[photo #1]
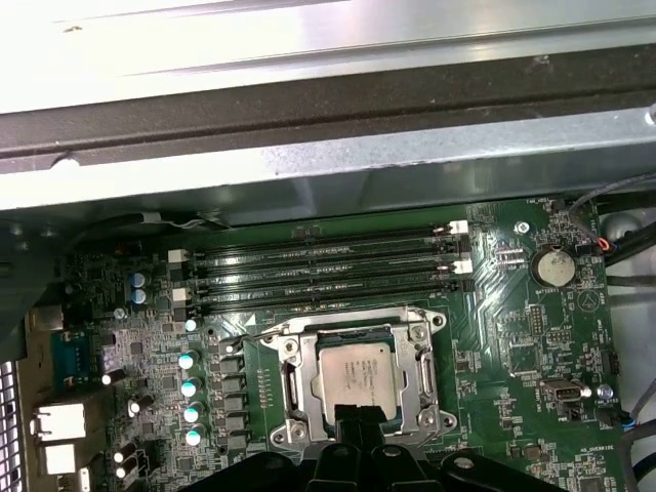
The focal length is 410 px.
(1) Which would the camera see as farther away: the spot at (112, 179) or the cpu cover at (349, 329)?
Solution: the cpu cover at (349, 329)
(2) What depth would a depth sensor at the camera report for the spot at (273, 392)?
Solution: 22.4cm
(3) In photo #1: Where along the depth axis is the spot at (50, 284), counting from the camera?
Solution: 21.3cm
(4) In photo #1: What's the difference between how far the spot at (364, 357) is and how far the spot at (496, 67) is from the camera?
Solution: 13.9cm
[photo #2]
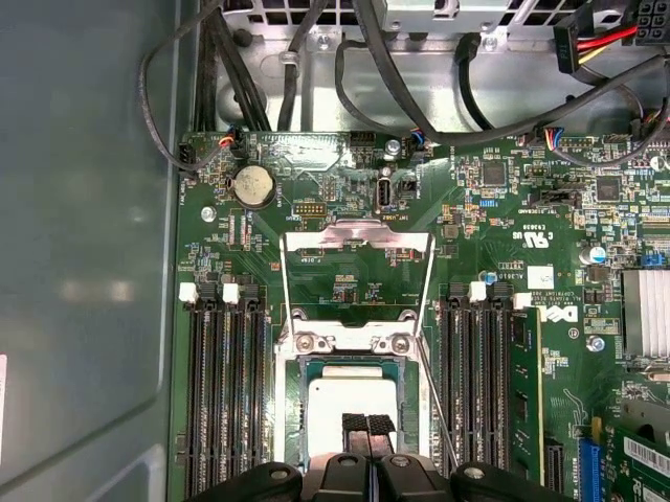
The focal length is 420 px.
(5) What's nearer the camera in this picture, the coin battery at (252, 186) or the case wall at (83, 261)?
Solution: the case wall
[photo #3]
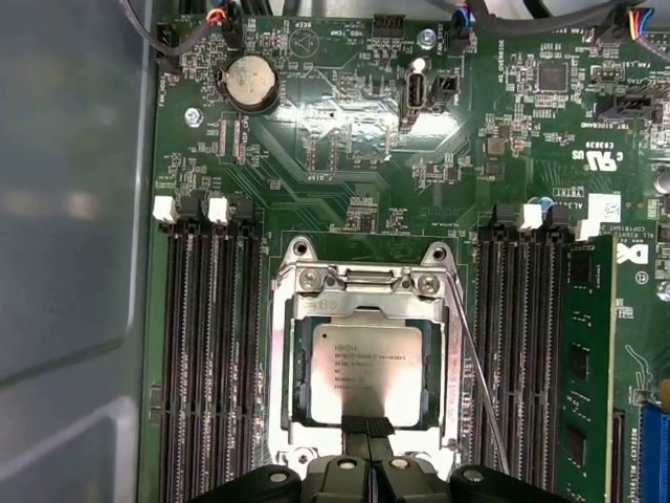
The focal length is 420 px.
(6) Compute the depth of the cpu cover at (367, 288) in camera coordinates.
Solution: 16.1cm
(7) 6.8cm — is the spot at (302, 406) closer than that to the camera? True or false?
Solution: false
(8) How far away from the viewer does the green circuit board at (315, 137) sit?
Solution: 16.9cm
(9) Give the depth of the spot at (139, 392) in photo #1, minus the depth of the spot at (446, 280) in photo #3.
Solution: 6.2cm
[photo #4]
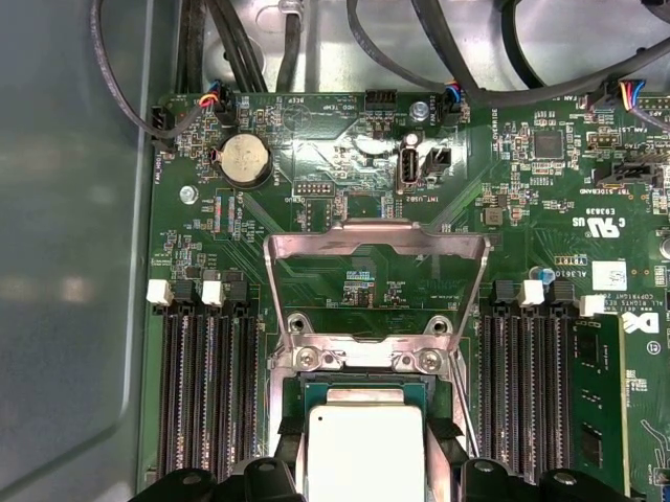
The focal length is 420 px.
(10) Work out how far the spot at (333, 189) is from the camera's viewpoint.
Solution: 16.9cm
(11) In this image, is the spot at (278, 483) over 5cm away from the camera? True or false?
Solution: true
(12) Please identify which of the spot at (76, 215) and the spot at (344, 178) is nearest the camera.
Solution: the spot at (76, 215)
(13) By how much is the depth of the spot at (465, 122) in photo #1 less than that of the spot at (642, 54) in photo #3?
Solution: 8.9cm
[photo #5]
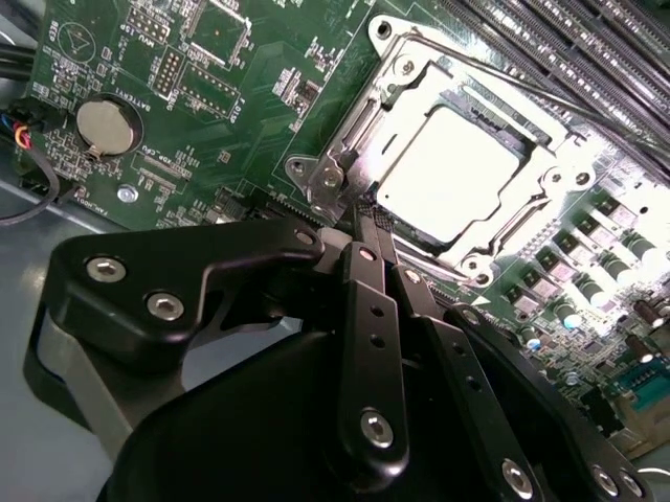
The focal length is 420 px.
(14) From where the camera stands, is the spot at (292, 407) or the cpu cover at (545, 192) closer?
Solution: the spot at (292, 407)
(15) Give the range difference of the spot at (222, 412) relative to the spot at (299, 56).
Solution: -7.5cm
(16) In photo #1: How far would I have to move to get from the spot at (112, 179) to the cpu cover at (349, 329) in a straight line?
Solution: 16.1cm
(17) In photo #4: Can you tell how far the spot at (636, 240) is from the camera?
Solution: 16.1cm
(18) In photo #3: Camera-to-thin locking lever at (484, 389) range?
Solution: 16.0cm
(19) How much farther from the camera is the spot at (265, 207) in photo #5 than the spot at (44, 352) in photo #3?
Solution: 4.6cm
